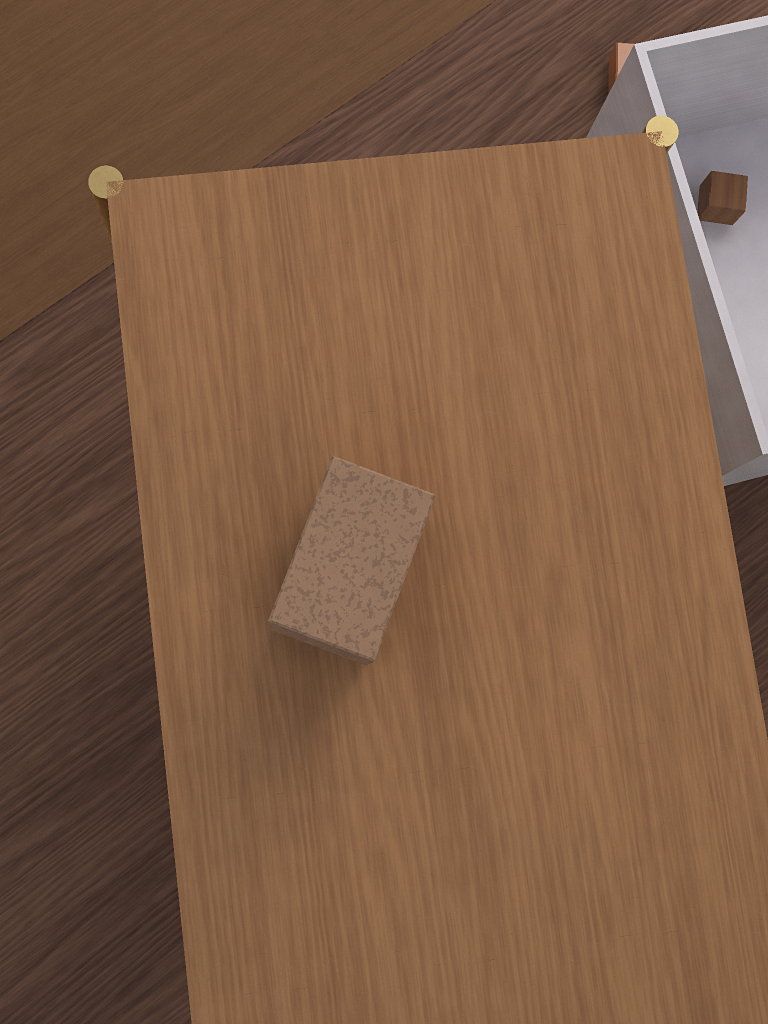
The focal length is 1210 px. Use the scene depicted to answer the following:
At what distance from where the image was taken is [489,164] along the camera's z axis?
1.617 ft

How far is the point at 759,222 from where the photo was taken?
3.304ft

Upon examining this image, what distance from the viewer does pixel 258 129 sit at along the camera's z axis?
6.108 feet

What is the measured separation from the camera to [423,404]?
18.71 inches

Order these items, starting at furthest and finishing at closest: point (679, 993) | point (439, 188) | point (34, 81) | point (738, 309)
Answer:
point (34, 81) > point (738, 309) > point (439, 188) > point (679, 993)

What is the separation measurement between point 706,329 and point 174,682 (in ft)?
1.733

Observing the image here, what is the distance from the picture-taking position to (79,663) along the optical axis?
915 mm

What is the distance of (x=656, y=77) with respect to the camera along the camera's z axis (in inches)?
34.92

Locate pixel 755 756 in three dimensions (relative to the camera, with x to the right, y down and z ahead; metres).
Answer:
(0.142, 0.094, 0.463)

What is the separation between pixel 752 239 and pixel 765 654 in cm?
34.3

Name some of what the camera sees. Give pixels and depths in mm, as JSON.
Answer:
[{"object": "block", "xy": [722, 197], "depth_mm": 975}]

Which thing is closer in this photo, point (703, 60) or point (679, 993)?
point (679, 993)

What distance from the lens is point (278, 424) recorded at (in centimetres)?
47.0

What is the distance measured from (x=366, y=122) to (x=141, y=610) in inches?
17.28

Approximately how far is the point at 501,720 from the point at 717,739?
0.275 feet

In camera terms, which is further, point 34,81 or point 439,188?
point 34,81

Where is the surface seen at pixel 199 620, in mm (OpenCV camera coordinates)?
(-70, 41, 456)

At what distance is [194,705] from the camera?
1.480 feet
